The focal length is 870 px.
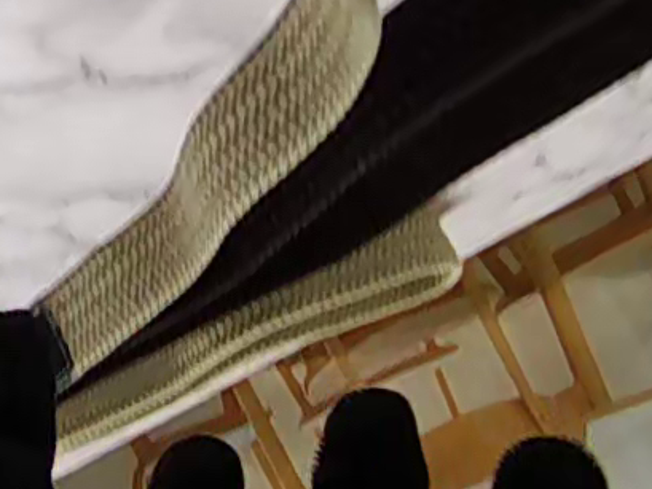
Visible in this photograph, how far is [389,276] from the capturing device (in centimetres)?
40.3

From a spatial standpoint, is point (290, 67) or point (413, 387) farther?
point (413, 387)

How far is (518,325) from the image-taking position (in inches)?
30.33

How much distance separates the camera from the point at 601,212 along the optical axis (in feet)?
2.570

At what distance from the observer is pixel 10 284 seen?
0.299 m

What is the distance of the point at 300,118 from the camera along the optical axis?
0.231 metres

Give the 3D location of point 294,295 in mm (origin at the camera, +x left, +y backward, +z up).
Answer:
(16, -387, -23)

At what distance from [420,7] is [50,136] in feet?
0.343

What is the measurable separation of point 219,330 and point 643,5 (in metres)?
0.217

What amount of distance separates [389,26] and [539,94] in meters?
0.061

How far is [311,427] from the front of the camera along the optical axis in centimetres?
79.3

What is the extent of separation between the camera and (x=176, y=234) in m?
0.280

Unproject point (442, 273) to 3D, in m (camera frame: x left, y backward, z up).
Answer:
(-0.052, -0.430, -0.014)

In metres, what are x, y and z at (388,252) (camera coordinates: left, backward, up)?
(-0.026, -0.407, -0.004)

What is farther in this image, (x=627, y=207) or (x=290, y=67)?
(x=627, y=207)

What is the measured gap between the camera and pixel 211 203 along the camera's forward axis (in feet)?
0.851

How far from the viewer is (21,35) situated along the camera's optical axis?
0.183 metres

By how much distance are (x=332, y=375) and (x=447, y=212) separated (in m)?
0.362

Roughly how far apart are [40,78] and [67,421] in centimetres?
27.0

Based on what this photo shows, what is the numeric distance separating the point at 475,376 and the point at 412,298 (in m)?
0.338
